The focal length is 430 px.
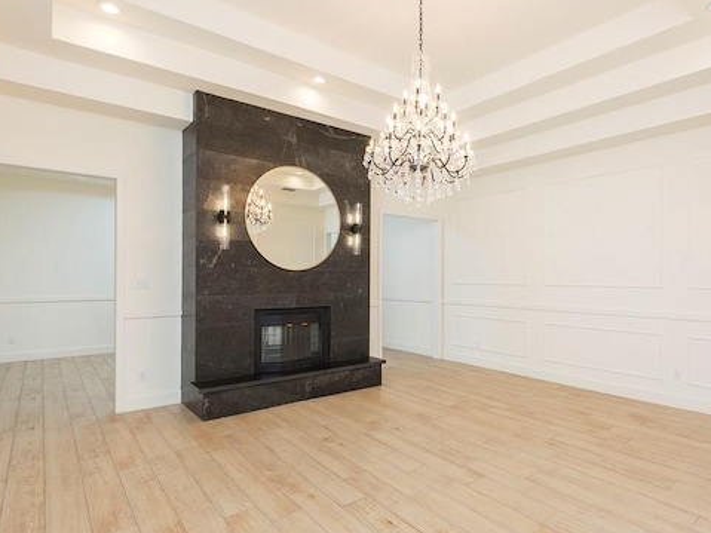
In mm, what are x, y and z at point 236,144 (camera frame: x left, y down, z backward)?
(1208, -1251, -4618)

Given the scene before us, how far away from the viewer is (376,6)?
145 inches

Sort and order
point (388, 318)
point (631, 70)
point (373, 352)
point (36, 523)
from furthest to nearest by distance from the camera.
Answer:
point (388, 318), point (373, 352), point (631, 70), point (36, 523)

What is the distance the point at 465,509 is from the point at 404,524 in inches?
15.5

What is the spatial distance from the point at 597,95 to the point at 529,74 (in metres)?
0.72

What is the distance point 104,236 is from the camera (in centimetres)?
809

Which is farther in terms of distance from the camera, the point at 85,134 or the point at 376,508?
the point at 85,134

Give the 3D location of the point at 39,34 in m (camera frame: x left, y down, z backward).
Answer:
(2.38, -1.75, -3.55)

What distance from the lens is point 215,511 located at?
2533 millimetres

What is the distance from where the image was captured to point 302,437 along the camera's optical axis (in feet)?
12.0

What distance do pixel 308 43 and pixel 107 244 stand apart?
5.76 meters

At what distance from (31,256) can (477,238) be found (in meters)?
7.23

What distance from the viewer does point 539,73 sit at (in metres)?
4.31

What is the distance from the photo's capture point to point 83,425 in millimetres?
4099

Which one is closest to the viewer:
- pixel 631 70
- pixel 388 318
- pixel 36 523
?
pixel 36 523

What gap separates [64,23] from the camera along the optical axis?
365cm

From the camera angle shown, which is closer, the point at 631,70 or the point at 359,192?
the point at 631,70

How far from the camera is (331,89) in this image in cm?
487

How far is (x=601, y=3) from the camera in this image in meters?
3.46

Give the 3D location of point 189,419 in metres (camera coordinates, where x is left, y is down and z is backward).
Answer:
(1.56, 1.46, -4.19)

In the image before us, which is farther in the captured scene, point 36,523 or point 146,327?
point 146,327

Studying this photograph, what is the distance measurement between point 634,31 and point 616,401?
145 inches

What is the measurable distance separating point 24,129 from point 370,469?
4.20m
